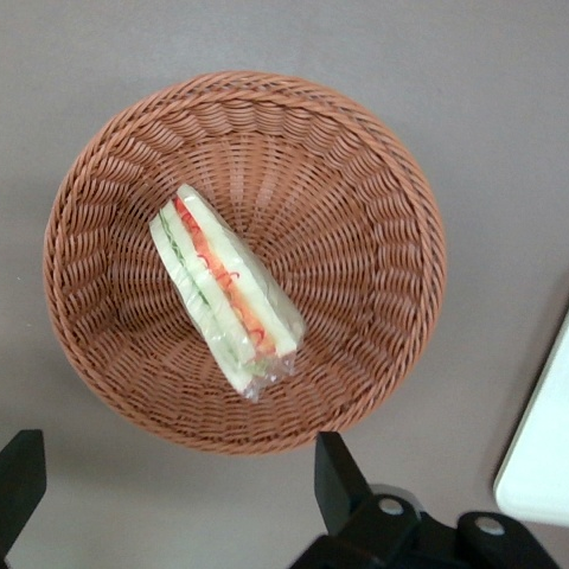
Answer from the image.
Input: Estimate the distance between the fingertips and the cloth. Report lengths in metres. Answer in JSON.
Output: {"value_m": null}
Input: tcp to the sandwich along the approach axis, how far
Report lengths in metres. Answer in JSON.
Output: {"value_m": 0.140}
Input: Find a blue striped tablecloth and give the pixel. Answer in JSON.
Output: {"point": null}
